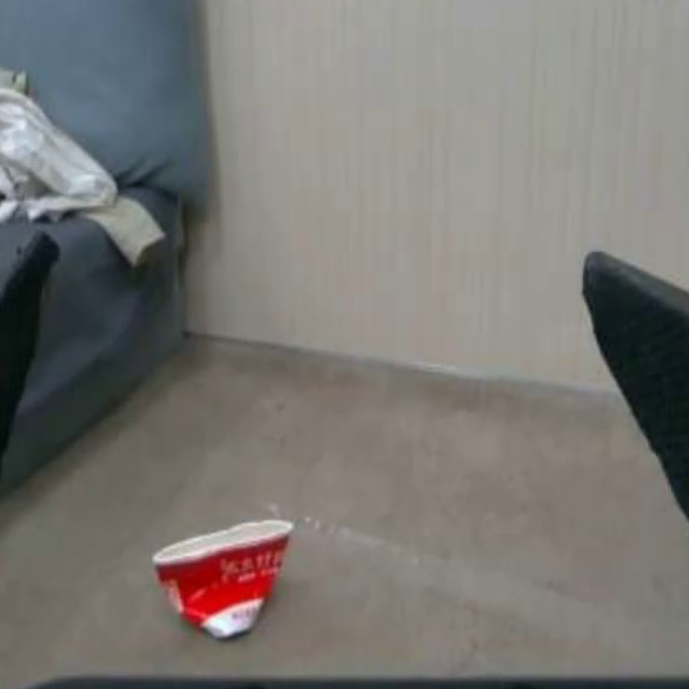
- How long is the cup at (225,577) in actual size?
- Approximately 13.0 centimetres.
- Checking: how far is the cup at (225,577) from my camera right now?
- 69.9 centimetres from the camera.
